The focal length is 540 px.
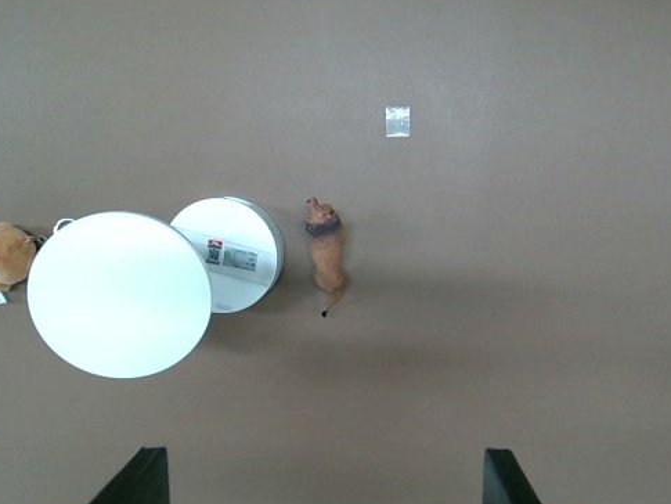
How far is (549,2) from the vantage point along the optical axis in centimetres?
50.8

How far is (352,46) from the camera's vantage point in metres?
0.531

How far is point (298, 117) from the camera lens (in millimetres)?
546

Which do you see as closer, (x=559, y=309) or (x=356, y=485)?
(x=559, y=309)

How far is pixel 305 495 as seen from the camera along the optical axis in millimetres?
607

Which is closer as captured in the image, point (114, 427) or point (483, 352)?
point (483, 352)

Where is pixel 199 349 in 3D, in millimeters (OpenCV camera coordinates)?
(-148, 107, 592)

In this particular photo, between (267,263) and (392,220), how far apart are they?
134mm

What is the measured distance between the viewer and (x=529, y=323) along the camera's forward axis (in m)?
0.556

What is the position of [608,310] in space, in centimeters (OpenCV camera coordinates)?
(28.6, 6.2, 54.7)

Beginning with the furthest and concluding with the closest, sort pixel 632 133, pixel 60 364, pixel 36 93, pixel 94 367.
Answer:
pixel 60 364
pixel 36 93
pixel 632 133
pixel 94 367

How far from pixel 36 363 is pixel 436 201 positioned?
0.476 metres

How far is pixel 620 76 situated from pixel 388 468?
18.78 inches

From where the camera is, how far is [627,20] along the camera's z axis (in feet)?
1.656

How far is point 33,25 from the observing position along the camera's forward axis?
21.85 inches

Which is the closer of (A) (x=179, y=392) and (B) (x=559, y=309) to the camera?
(B) (x=559, y=309)

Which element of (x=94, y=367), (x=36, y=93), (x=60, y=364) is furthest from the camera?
(x=60, y=364)

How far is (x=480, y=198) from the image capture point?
54.3cm

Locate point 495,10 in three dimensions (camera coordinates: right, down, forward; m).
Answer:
(0.156, -0.235, 0.514)

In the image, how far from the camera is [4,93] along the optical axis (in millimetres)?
568

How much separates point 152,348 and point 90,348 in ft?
0.132

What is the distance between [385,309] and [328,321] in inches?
2.45

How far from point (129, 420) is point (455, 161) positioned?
458 mm
